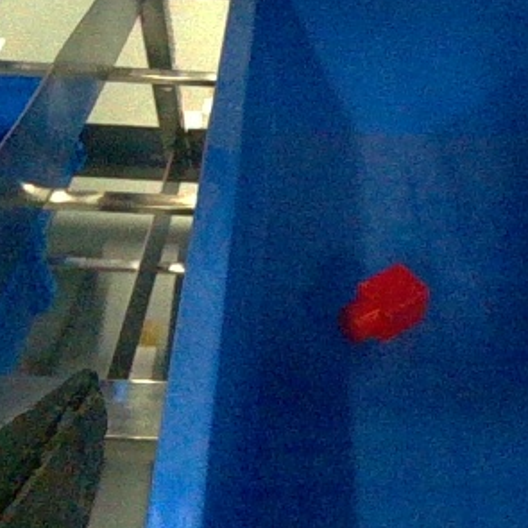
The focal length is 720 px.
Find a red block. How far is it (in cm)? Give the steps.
Position in the image: (387, 299)
Edge pixels: (340, 328), (426, 285)
Apparent size = √((426 - 340)² + (328 - 285)²) = 96 px
Real size ≈ 6.4 cm
Distance = focal length × real size / apparent size = 720 × 6.4 / 96 = 48.0 cm
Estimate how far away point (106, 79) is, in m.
0.81
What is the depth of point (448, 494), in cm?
40.7
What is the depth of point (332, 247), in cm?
54.8
